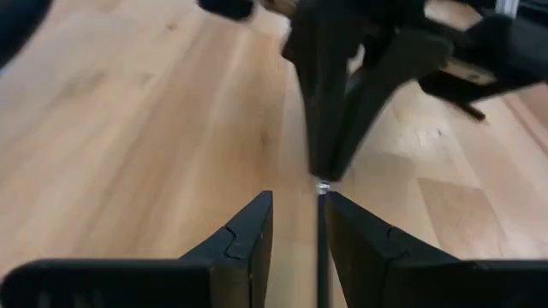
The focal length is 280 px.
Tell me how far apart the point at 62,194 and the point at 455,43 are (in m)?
0.196

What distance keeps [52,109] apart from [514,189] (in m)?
0.291

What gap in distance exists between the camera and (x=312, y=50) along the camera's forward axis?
128 millimetres

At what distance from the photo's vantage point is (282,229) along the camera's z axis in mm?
132

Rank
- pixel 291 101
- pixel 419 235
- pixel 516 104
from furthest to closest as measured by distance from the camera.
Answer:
pixel 516 104 → pixel 291 101 → pixel 419 235

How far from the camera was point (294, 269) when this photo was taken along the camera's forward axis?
0.121 meters

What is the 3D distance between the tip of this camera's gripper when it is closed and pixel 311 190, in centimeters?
4.2

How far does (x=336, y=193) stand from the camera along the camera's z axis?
4.05 inches

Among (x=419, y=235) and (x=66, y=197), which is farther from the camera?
(x=419, y=235)

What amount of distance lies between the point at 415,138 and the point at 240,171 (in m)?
0.133

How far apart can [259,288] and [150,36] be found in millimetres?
220

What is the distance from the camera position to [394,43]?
123 millimetres

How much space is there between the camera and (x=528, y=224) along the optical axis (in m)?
0.167

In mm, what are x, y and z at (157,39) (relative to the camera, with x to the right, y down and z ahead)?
(-94, -93, 219)

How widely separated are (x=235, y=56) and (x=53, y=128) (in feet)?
0.439

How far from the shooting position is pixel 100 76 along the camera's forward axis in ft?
0.583

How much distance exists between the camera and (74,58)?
184 millimetres

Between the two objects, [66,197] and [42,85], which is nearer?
[66,197]

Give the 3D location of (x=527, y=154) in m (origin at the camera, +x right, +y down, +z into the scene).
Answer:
(0.199, -0.002, 0.217)

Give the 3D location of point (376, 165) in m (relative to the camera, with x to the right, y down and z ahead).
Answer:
(0.063, 0.005, 0.174)

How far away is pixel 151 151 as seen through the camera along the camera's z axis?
5.78 inches

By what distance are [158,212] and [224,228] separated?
0.217 ft

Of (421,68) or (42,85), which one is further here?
(42,85)

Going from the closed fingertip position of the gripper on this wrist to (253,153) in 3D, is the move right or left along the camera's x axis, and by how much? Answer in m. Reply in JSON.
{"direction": "left", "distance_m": 0.023}

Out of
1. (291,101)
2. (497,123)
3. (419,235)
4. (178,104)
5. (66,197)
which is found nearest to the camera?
(66,197)

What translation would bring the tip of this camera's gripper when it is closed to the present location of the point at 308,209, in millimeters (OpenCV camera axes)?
(7, 8, 33)

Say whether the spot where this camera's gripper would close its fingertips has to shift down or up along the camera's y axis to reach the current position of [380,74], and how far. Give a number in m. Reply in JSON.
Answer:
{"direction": "up", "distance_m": 0.058}
